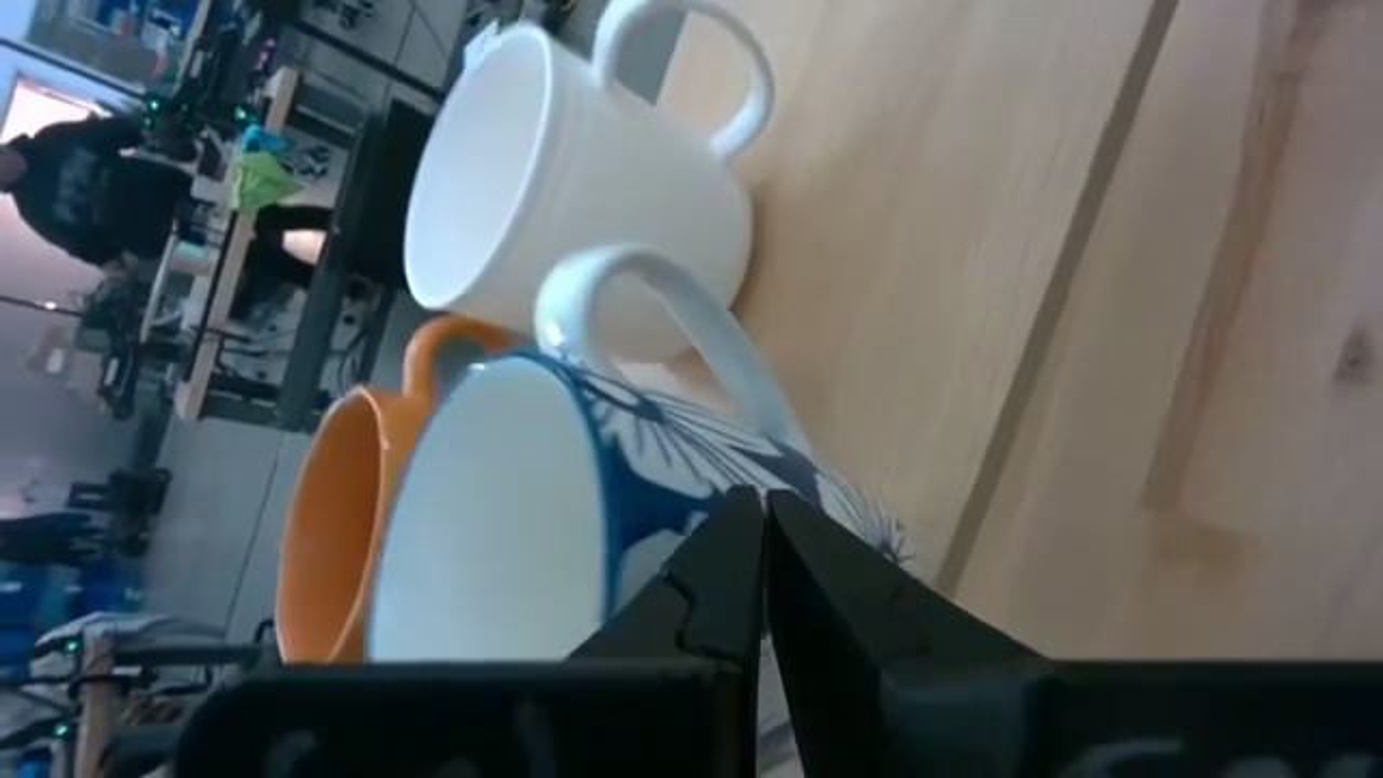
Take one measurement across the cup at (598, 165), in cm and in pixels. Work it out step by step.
Actual size ≈ 10.2 cm
Endpoints: (420, 165), (724, 165)
Size in the image = 724 - 420 = 304 px
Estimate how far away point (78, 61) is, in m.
2.701
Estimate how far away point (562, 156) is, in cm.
17.9
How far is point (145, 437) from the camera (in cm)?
363.0
